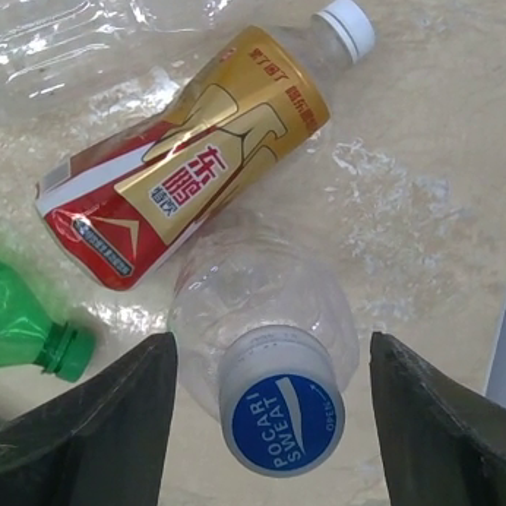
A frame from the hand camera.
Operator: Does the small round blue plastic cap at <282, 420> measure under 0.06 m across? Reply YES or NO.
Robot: YES
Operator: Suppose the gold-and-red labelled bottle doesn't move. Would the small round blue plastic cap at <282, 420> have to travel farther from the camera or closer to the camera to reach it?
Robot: farther
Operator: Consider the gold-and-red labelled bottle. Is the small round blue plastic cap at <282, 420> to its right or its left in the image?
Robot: right
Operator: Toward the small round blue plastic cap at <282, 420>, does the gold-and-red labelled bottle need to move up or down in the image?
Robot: down
